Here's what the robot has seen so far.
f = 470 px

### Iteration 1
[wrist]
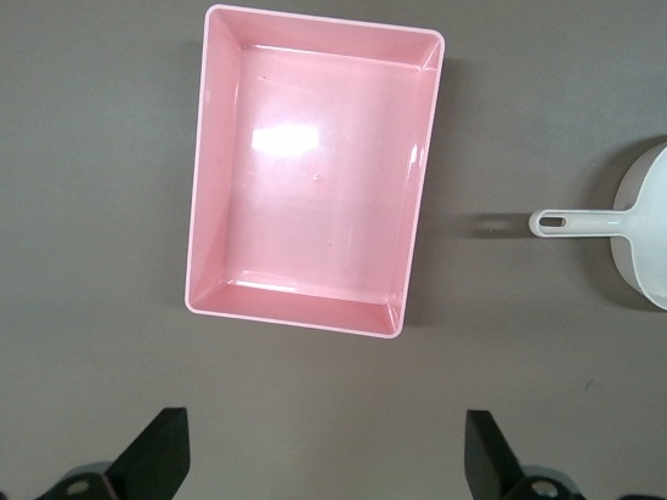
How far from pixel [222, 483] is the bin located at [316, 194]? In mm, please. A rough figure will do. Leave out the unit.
424
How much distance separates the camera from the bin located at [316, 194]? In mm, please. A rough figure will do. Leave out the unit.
597

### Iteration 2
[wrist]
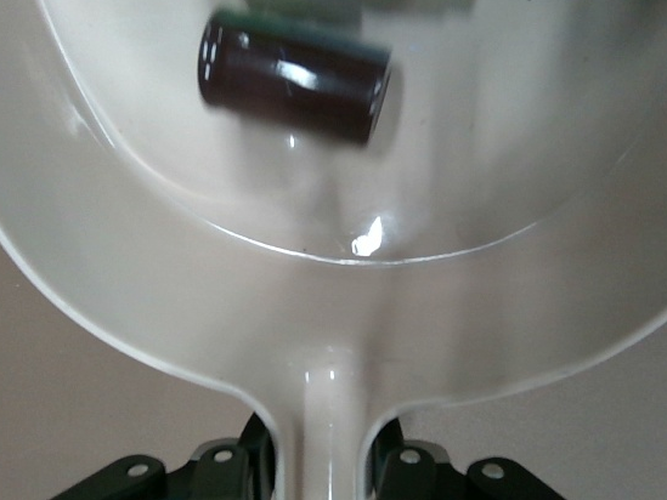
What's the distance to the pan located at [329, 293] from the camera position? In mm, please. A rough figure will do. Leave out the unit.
179
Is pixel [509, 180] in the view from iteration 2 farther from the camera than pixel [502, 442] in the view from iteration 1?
Yes
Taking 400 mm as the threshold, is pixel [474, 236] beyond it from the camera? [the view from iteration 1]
Yes
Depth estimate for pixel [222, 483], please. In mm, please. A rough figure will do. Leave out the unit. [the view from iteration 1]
658
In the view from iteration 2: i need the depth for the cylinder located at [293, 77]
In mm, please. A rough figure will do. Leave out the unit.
156
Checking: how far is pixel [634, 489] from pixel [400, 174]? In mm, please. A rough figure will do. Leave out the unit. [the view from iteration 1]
547
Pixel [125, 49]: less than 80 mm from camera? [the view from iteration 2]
No
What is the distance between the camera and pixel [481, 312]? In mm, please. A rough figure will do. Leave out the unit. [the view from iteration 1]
605
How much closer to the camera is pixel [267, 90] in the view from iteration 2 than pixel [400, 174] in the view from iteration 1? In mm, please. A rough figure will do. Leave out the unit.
428
